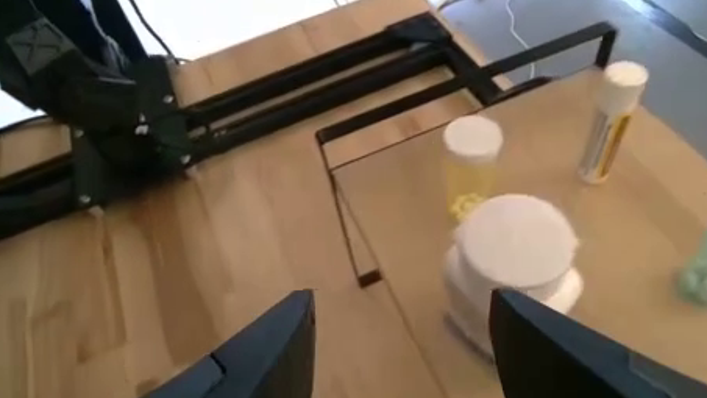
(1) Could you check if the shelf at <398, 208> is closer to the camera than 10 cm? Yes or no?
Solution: no
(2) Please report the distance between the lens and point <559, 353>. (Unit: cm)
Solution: roughly 7.4 cm
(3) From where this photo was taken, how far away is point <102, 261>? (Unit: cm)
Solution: roughly 49.1 cm
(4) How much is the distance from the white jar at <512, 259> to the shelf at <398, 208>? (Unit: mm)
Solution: roughly 130 mm
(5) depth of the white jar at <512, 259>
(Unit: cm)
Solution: roughly 17.3 cm
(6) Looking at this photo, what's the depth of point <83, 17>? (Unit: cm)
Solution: roughly 77.8 cm
